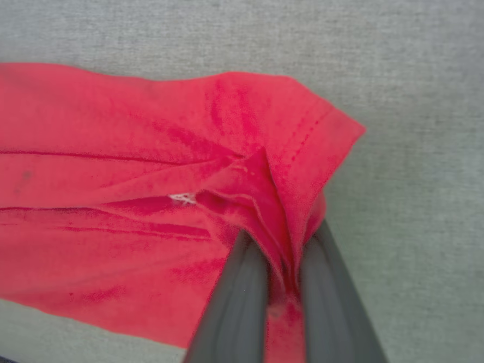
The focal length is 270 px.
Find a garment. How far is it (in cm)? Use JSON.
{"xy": [107, 174], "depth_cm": 13.3}
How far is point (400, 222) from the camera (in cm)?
11.7
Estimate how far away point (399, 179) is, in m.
0.117
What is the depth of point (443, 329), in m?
0.115
